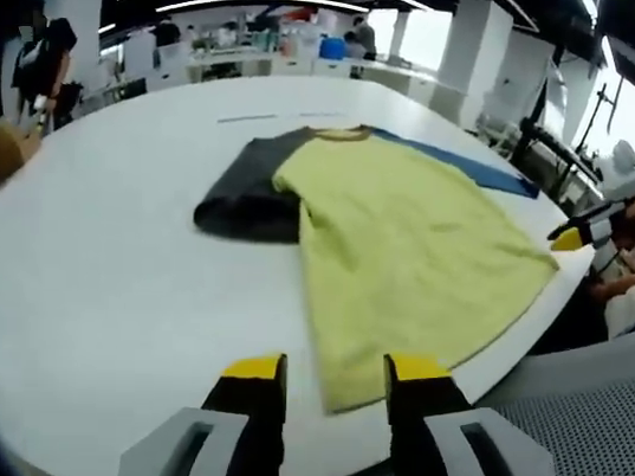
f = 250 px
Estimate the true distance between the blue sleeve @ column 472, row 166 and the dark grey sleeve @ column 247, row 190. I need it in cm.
44.6cm

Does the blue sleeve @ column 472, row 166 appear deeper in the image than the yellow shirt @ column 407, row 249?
yes

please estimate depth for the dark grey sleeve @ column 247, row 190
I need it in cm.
26.4cm

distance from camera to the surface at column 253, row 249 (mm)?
238mm

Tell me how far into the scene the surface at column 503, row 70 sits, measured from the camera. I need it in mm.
2666mm

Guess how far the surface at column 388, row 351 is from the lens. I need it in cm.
16.9cm

